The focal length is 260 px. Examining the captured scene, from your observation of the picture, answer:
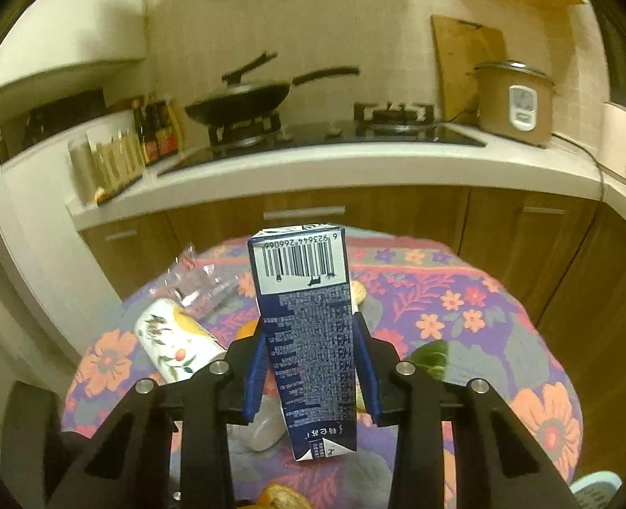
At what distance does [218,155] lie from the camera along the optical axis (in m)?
0.51

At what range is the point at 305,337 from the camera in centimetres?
10.1

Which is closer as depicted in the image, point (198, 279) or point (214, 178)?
point (198, 279)

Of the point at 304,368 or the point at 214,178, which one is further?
the point at 214,178

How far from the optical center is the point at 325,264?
0.320 feet

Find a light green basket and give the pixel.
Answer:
(596, 493)

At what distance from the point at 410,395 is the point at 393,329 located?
177 mm

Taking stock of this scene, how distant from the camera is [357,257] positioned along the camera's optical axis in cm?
33.5

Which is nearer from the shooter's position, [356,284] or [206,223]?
[356,284]

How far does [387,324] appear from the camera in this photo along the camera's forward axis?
0.24 meters

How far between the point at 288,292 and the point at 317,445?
94mm

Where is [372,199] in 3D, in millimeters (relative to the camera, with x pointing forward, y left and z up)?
(413, -99, 92)

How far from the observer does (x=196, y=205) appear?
455 mm

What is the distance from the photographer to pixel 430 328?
222 millimetres

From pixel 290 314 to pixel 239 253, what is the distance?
1.043 feet

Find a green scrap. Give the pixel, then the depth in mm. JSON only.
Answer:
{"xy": [430, 356], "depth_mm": 175}

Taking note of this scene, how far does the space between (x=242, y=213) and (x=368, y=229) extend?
23.1 cm

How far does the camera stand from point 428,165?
359 mm

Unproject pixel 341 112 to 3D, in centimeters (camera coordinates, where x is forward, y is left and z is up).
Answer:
(82.2, -10.2, 51.8)
